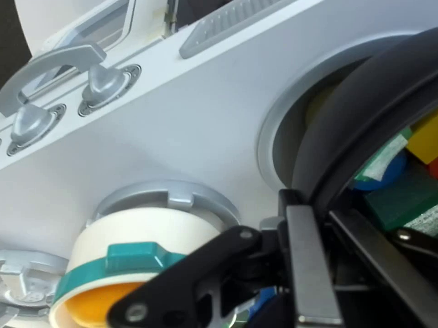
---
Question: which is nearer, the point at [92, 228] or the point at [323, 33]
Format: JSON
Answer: {"result": "point at [323, 33]"}

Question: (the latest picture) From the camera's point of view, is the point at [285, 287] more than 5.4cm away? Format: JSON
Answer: {"result": true}

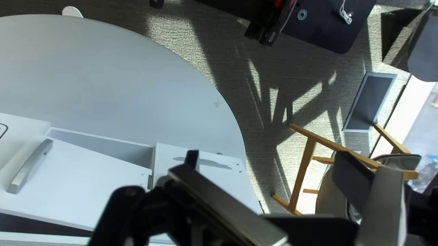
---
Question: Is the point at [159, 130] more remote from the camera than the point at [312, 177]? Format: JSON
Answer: {"result": false}

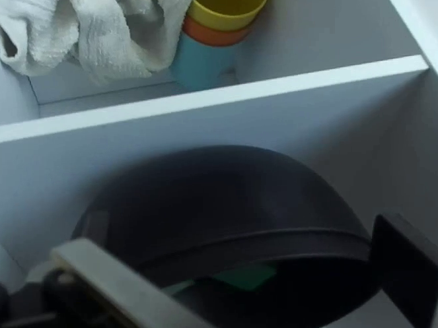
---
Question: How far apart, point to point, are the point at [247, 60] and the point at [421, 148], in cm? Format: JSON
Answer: {"result_cm": 25.2}

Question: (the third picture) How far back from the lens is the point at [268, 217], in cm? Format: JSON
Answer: {"result_cm": 21.5}

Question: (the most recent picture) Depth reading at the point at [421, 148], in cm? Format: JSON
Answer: {"result_cm": 27.6}

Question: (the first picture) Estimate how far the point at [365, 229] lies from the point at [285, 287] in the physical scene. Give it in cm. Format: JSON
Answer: {"result_cm": 3.9}

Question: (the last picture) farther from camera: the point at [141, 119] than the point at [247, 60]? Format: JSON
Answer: {"result": false}

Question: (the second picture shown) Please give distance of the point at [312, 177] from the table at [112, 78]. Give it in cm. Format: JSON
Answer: {"result_cm": 180.5}

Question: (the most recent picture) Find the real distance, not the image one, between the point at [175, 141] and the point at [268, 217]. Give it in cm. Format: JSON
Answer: {"result_cm": 6.2}

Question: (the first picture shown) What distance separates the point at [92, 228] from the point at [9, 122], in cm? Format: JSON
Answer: {"result_cm": 17.5}

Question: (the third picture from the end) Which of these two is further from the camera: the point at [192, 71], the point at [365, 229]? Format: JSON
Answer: {"result": "point at [192, 71]"}

